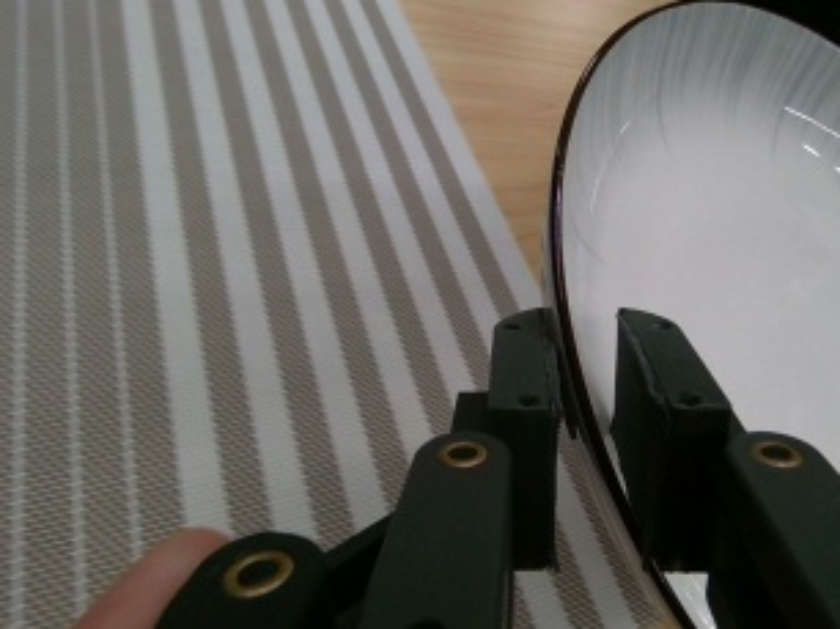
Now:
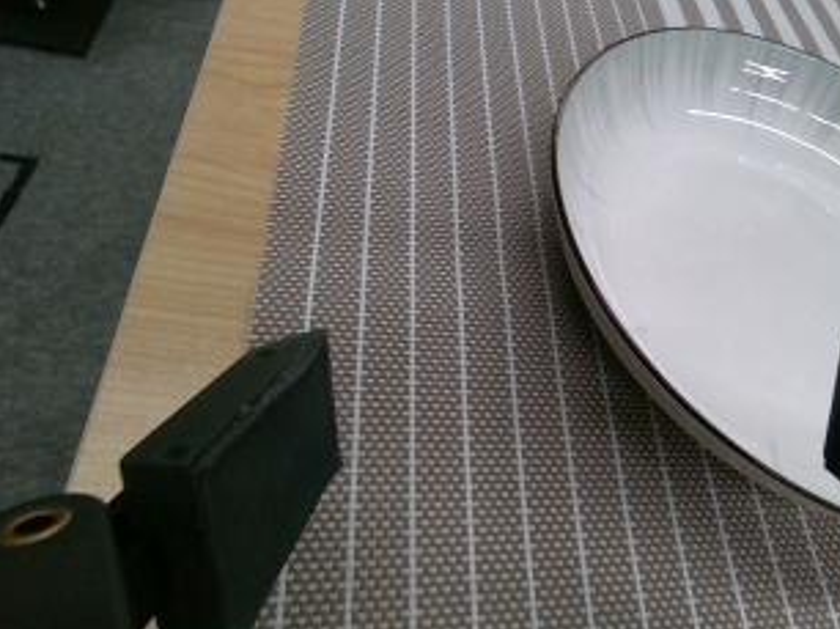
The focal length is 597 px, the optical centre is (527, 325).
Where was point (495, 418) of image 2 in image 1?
out of view
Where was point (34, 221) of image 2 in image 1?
out of view
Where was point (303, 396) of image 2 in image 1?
on the gripper
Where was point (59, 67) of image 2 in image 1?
out of view
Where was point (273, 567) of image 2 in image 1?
on the gripper
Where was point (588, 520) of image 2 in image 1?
out of view
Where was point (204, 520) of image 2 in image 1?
on the gripper
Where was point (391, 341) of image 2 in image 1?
out of view
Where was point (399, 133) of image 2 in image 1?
out of view
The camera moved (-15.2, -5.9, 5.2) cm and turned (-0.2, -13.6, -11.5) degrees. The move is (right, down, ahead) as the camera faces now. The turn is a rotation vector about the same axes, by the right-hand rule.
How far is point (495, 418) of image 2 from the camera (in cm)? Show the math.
In image 1: out of view, so can't triangulate
Depth by eye ~ 14.6 cm
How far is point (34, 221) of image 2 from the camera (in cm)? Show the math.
In image 1: out of view, so can't triangulate
Depth by eye ~ 78.7 cm
